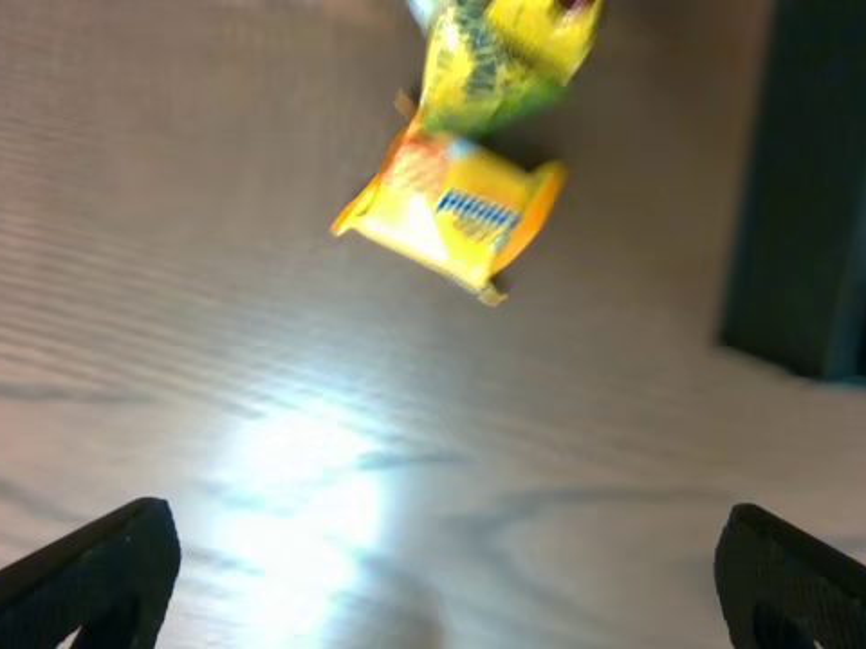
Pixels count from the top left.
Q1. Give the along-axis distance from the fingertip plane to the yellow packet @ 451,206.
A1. 15.9 centimetres

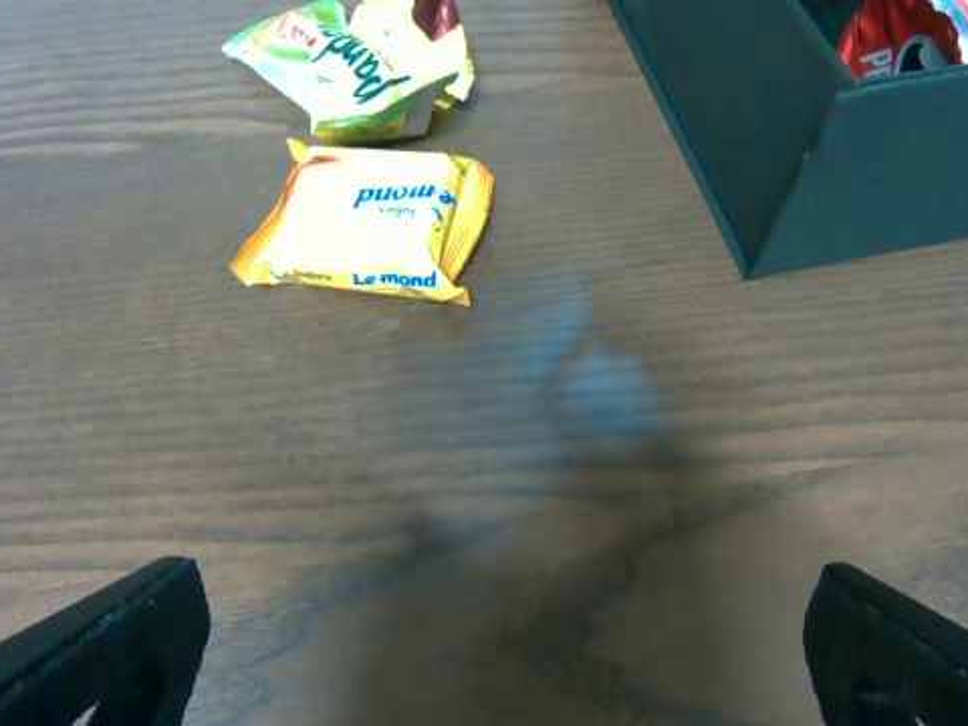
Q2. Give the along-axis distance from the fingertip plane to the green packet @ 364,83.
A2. 18.6 centimetres

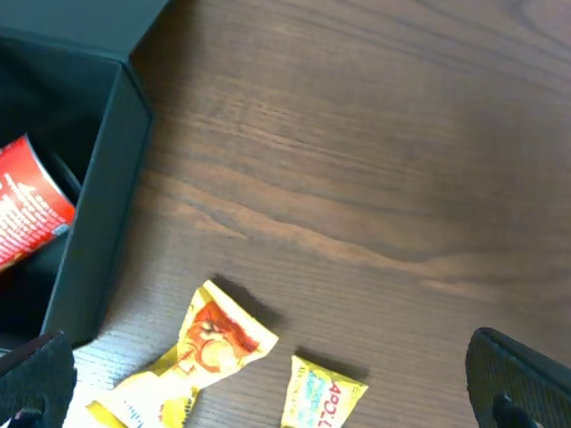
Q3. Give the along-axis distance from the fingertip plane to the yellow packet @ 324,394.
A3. 12.5 centimetres

